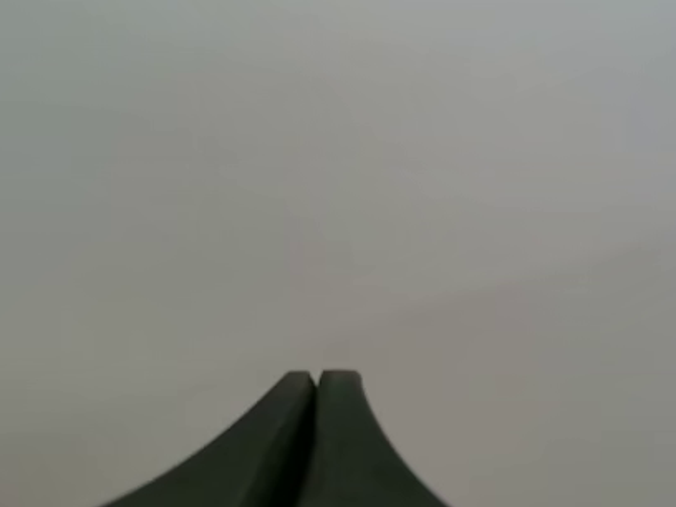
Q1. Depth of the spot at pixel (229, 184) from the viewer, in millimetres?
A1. 302 millimetres

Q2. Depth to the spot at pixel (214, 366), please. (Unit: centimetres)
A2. 34.0 centimetres

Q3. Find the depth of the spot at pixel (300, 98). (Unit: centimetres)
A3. 28.4 centimetres

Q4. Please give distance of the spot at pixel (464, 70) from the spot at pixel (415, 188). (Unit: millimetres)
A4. 56 millimetres

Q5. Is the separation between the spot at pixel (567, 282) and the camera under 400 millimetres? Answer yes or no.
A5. Yes

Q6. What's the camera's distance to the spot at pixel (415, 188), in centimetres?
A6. 29.0 centimetres

